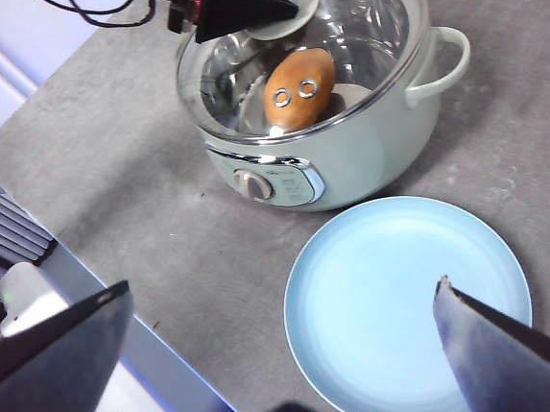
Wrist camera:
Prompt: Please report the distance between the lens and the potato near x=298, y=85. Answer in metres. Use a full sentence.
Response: The potato near x=298, y=85 appears at a camera distance of 0.418 m.

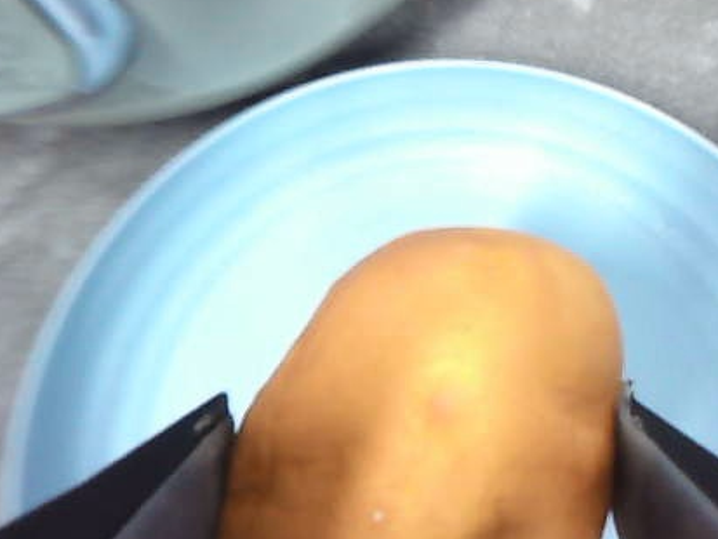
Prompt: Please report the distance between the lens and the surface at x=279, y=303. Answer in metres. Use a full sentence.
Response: The surface at x=279, y=303 appears at a camera distance of 0.214 m.

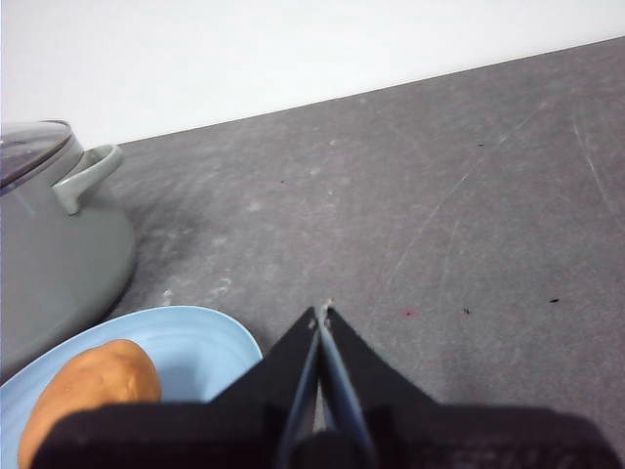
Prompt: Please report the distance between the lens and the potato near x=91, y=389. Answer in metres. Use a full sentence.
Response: The potato near x=91, y=389 appears at a camera distance of 0.224 m.

